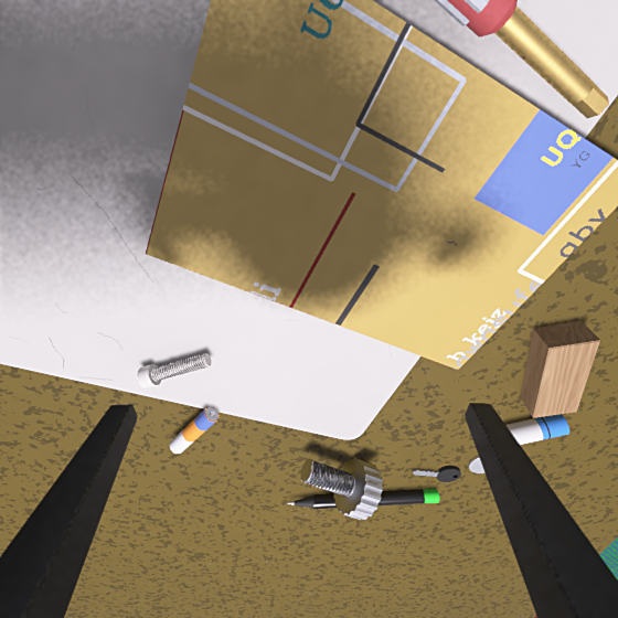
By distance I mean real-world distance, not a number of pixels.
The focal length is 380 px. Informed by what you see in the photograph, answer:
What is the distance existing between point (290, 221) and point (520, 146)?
9.4 cm

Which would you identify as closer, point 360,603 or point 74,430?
point 74,430

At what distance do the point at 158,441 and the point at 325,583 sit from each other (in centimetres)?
29.2

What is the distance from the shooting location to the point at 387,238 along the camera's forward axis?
0.168m

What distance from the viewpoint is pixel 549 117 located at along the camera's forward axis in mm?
141

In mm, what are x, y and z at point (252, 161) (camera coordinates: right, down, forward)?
(-22, -57, 147)

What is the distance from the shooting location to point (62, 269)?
184mm

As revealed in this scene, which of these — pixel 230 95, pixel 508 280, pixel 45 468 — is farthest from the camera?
pixel 45 468

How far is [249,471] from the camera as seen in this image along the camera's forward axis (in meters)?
0.293

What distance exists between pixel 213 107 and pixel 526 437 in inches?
10.45

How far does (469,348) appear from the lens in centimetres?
20.7

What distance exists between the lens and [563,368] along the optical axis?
21.0 centimetres

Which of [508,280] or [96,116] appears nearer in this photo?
[96,116]

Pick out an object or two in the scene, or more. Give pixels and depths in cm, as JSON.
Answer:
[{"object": "book", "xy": [370, 177], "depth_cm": 15.2}, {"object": "bolt", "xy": [169, 370], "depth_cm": 21.3}, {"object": "screwdriver", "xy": [530, 49], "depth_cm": 12.7}, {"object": "block", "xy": [557, 368], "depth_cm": 21.0}, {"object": "key", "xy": [440, 473], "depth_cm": 29.5}, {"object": "battery", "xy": [194, 429], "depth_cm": 24.2}]

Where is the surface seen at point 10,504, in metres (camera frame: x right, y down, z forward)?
(-0.244, 0.160, 0.312)

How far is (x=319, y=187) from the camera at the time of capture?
0.154 metres

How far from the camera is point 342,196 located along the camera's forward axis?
0.156 metres

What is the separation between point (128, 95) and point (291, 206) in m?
0.072
